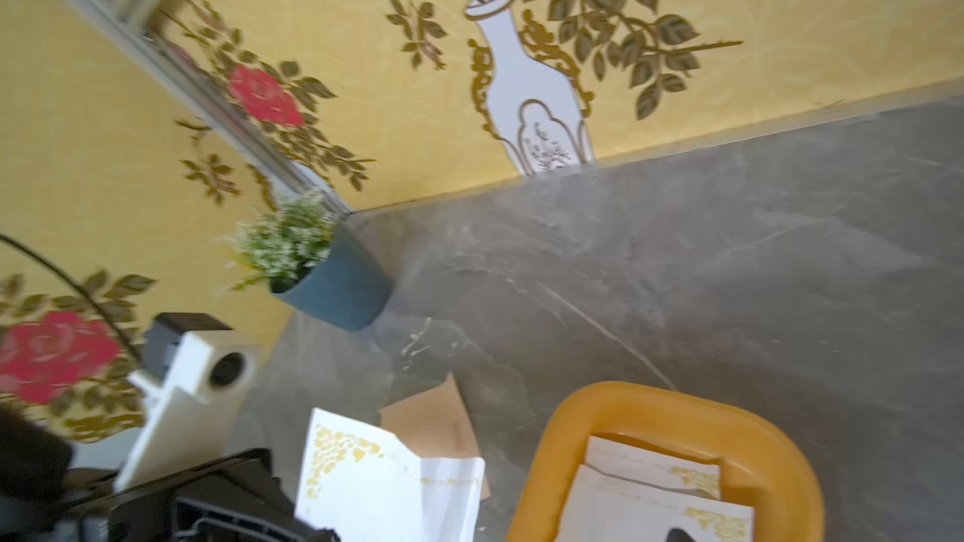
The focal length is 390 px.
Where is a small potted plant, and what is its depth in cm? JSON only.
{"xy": [301, 251], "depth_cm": 48.8}
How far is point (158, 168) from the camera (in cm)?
62.2
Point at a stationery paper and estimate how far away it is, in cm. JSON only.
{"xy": [633, 463], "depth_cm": 29.8}
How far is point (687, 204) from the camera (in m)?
0.42
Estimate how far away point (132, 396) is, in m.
0.61
